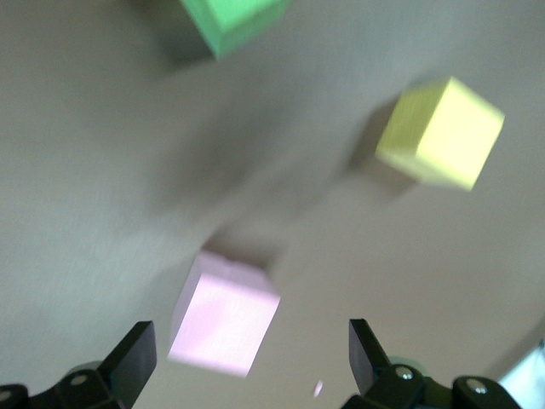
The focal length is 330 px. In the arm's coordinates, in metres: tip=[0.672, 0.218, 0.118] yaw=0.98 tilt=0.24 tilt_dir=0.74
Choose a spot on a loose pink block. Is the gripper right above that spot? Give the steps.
Loose pink block: pixel (222, 313)
Spot straight below the gripper: (226, 251)
Offset right in the image ≈ -0.010 m
Offset up in the image ≈ -0.025 m
Image right, in the arm's axes = (cos(yaw), sin(yaw)) = (cos(0.98), sin(0.98)) = (0.557, 0.830)
Image up, in the arm's axes = (-sin(yaw), cos(yaw)) = (-0.830, 0.557)
Move = offset right × image right + offset up × image up = -0.010 × (0.557, 0.830) + (-0.025) × (-0.830, 0.557) = (0.015, -0.022) m
Target = tip + move = (0.672, 0.218) + (0.015, -0.022) = (0.687, 0.196) m
Length of the move = √(0.015² + (-0.022)²) = 0.027 m
Lined up (within 0.02 m)? 0.027 ≥ 0.02, so no
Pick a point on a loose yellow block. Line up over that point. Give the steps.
Loose yellow block: pixel (441, 134)
Spot straight below the gripper: (226, 251)
Offset right in the image ≈ 0.161 m
Offset up in the image ≈ 0.097 m
Image right, in the arm's axes = (cos(yaw), sin(yaw)) = (cos(0.98), sin(0.98)) = (0.557, 0.830)
Image up, in the arm's axes = (-sin(yaw), cos(yaw)) = (-0.830, 0.557)
Move = offset right × image right + offset up × image up = 0.161 × (0.557, 0.830) + 0.097 × (-0.830, 0.557) = (0.009, 0.188) m
Target = tip + move = (0.672, 0.218) + (0.009, 0.188) = (0.681, 0.406) m
Length of the move = √(0.009² + 0.188²) = 0.188 m
Lined up already (within 0.02 m)? 0.188 ≥ 0.02, so no
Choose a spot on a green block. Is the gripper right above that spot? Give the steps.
Green block: pixel (234, 20)
Spot straight below the gripper: (226, 251)
Offset right in the image ≈ 0.004 m
Offset up in the image ≈ 0.164 m
Image right, in the arm's axes = (cos(yaw), sin(yaw)) = (cos(0.98), sin(0.98)) = (0.557, 0.830)
Image up, in the arm's axes = (-sin(yaw), cos(yaw)) = (-0.830, 0.557)
Move = offset right × image right + offset up × image up = 0.004 × (0.557, 0.830) + 0.164 × (-0.830, 0.557) = (-0.134, 0.095) m
Target = tip + move = (0.672, 0.218) + (-0.134, 0.095) = (0.538, 0.313) m
Length of the move = √((-0.134)² + 0.095²) = 0.164 m
Lined up (within 0.02 m)? 0.164 ≥ 0.02, so no
